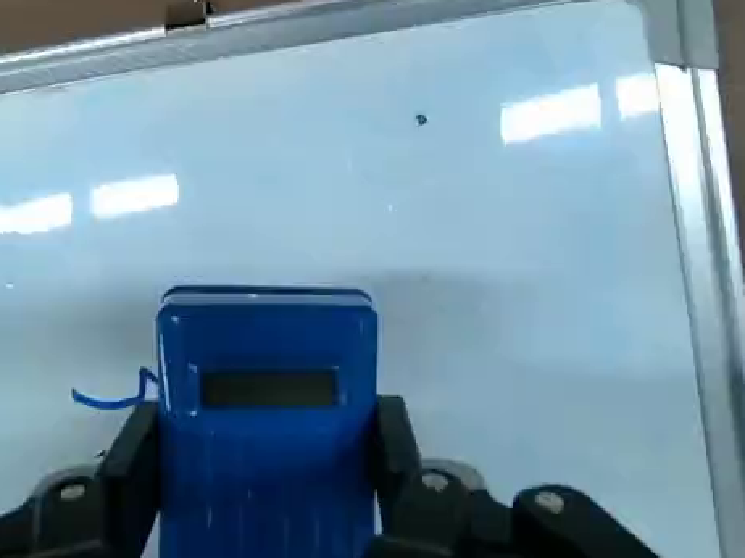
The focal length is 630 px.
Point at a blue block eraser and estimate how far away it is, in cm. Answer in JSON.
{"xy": [268, 368], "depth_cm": 14.1}
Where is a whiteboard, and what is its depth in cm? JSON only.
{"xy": [465, 170], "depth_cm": 21.4}
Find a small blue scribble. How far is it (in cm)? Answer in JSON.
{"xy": [142, 376], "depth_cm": 23.5}
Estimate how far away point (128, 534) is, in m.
0.116
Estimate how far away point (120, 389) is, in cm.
23.7
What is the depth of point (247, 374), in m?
0.140
